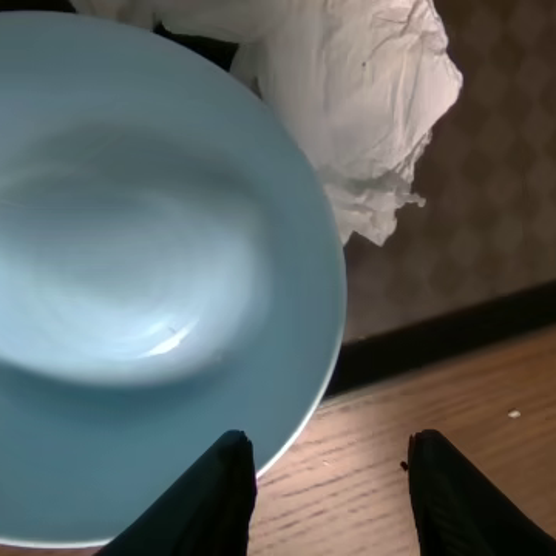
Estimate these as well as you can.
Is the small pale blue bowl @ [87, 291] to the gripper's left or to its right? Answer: Left.
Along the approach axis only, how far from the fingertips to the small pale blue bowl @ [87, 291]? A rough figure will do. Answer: 6 cm ahead.
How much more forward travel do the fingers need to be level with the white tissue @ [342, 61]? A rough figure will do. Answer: The white tissue @ [342, 61] is 7 cm ahead.
